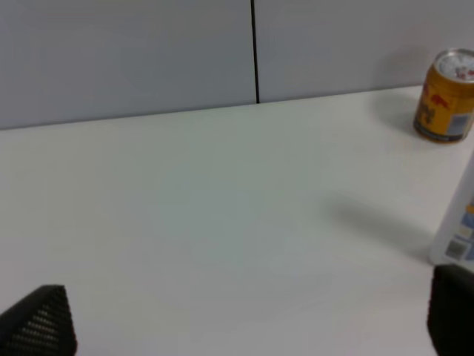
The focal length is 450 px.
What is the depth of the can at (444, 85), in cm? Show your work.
True span ≈ 10.1 cm
Endpoints: (444, 51), (444, 142)
Apparent span = 142 − 51 = 91 px
Distance from the camera = focal length × true span / apparent span = 450 × 10.1 / 91 = 49.9 cm
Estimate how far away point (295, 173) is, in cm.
50.7
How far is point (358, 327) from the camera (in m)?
0.380
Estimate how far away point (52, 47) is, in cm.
52.1
